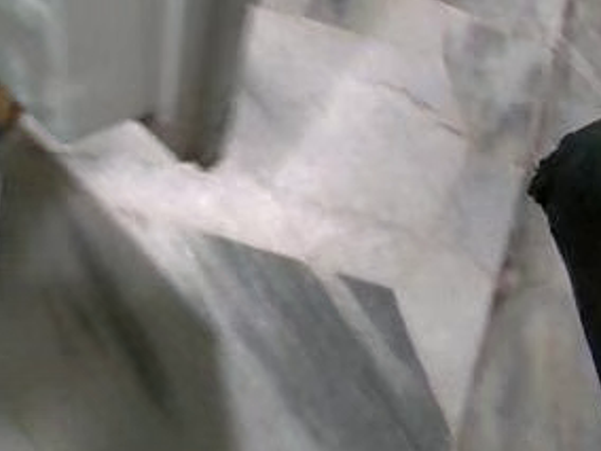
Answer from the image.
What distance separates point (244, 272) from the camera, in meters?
0.88 m
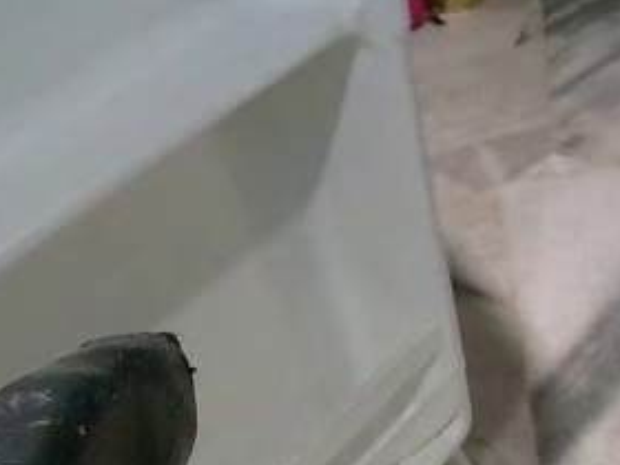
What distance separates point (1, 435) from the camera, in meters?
0.07 m
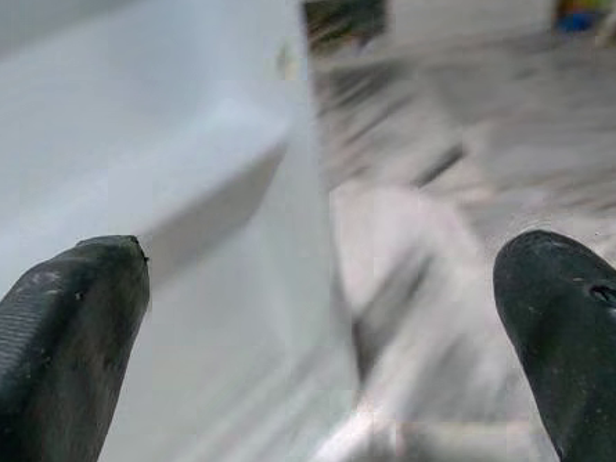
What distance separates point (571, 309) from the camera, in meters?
0.08 m
